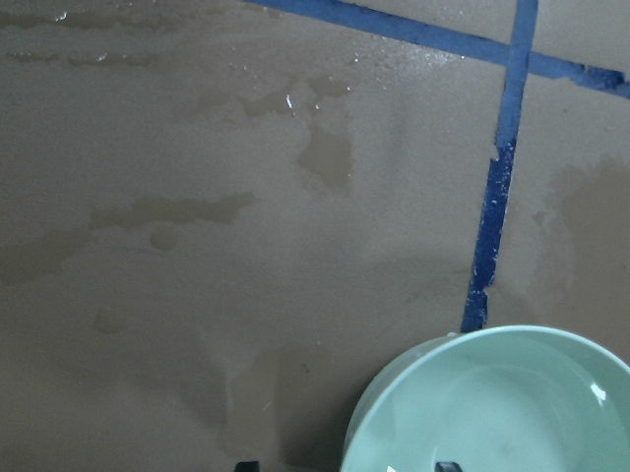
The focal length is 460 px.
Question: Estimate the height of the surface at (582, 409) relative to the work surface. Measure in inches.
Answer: 0.8

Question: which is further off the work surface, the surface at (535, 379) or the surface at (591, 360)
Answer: surface at (591, 360)

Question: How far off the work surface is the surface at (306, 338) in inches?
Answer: 0.0

